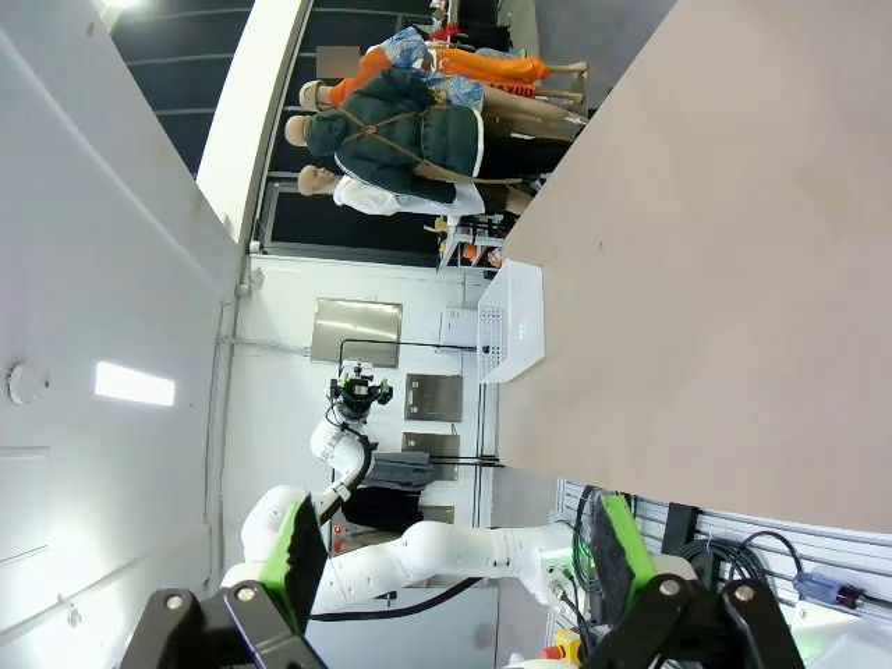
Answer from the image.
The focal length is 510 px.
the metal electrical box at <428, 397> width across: 46.0 cm
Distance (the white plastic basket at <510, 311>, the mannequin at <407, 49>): 183.1 cm
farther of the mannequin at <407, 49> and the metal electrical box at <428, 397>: the metal electrical box
